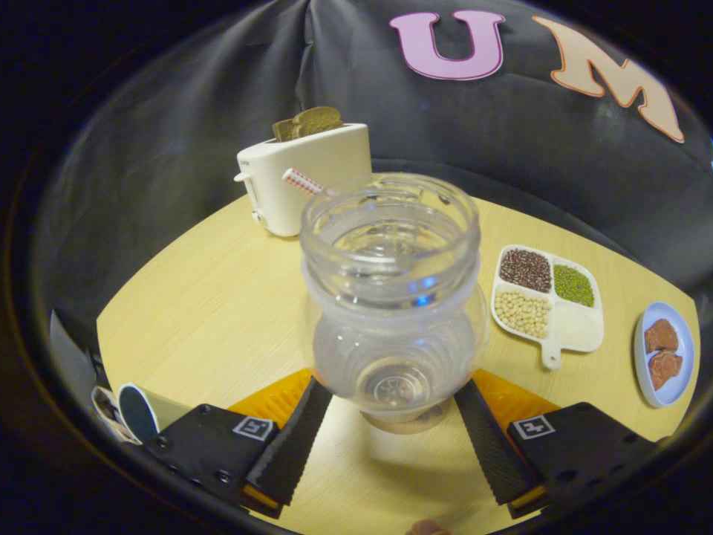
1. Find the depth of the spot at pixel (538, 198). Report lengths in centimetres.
The spot at pixel (538, 198) sits about 41.7 cm away.
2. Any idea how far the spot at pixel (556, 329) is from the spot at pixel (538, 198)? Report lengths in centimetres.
Around 41.5 cm.
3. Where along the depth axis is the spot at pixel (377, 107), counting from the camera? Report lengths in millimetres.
Around 557 mm.
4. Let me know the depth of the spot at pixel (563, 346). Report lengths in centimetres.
Around 15.6 cm.
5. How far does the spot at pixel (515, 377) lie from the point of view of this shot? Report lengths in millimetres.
I'd estimate 164 mm.
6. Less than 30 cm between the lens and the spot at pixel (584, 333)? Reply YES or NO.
YES
